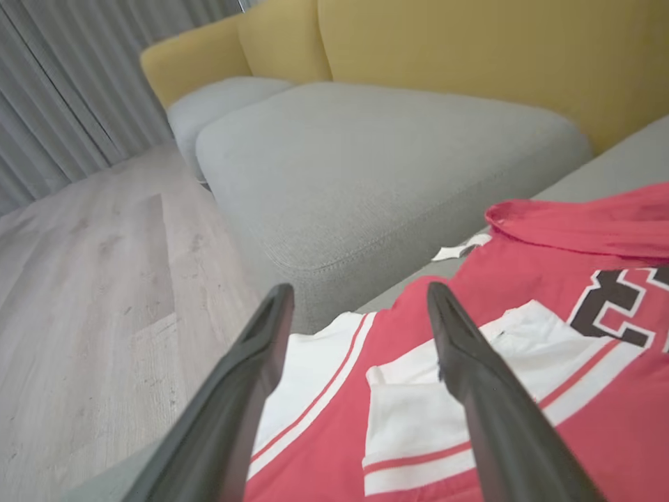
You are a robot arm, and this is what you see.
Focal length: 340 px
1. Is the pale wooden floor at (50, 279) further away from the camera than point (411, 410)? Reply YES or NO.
YES
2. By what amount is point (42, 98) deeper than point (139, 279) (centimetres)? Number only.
134.3
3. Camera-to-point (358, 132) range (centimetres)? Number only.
63.9
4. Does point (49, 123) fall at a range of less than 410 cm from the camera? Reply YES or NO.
YES
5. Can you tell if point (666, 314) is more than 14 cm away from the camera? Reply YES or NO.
YES
